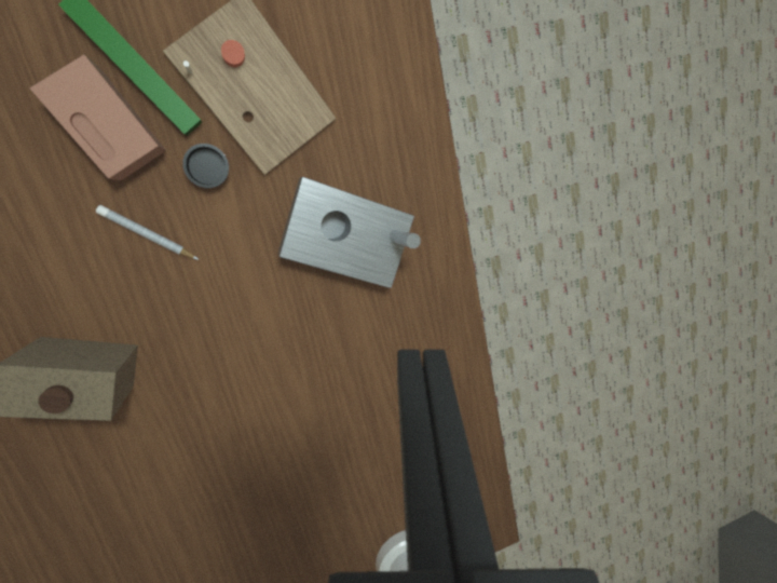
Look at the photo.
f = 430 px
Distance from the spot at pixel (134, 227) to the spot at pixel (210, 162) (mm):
99 mm
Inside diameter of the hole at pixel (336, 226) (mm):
32 mm
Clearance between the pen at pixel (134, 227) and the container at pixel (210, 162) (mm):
64 mm
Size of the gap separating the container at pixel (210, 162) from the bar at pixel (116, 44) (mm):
13 mm
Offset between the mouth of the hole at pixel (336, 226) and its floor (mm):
34 mm
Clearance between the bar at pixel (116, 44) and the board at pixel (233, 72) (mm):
14 mm
